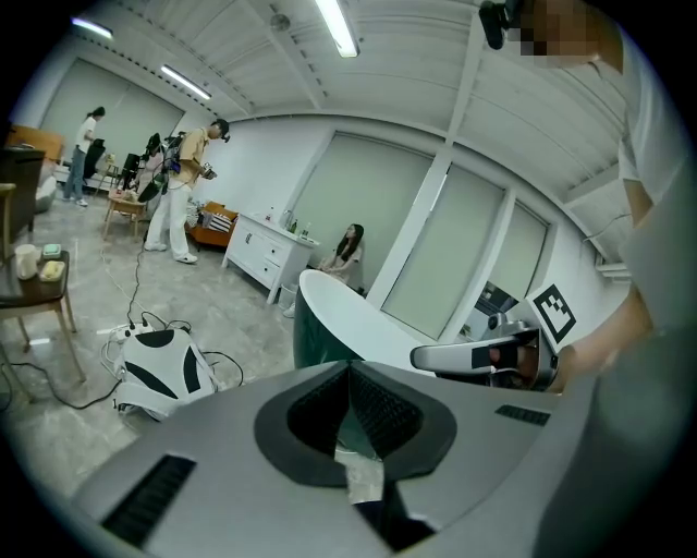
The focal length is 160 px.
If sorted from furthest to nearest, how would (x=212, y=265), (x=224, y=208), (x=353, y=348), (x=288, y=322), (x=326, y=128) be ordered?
(x=224, y=208) > (x=326, y=128) > (x=212, y=265) > (x=288, y=322) > (x=353, y=348)

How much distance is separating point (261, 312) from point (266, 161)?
98.20 inches

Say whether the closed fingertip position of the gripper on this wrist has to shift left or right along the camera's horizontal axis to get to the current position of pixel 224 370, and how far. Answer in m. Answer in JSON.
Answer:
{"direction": "left", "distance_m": 0.702}

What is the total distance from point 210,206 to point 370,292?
3.15 meters

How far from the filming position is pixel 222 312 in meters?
1.16

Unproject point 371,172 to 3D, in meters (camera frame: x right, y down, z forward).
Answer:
(0.308, -1.449, 1.968)

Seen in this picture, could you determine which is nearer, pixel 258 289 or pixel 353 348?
pixel 353 348

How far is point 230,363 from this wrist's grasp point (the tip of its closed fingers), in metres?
1.07

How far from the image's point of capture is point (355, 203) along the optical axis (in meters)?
2.02

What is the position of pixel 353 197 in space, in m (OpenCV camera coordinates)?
(0.058, -1.090, 2.031)

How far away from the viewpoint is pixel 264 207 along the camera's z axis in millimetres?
2227

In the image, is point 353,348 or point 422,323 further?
point 422,323

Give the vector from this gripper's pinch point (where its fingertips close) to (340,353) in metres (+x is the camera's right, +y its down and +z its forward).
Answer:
(-0.036, 0.182, 0.391)

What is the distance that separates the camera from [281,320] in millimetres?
1520

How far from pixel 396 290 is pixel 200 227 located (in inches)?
107.35

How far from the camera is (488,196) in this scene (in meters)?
1.57

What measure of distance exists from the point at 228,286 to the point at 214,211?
1749mm

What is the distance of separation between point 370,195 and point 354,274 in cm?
104.3

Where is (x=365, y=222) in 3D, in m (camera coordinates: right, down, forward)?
(0.206, -0.725, 1.998)

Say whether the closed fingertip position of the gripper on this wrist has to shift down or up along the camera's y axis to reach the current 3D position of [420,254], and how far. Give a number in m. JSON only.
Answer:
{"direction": "up", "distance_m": 0.358}

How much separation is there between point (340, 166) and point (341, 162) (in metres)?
0.06

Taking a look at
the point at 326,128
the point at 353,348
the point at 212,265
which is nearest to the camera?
the point at 353,348

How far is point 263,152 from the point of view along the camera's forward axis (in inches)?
89.46

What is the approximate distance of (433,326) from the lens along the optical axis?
1.81m

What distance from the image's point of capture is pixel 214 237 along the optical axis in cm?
197.5

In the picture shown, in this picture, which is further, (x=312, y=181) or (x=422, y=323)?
(x=312, y=181)

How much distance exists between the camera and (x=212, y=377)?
511mm
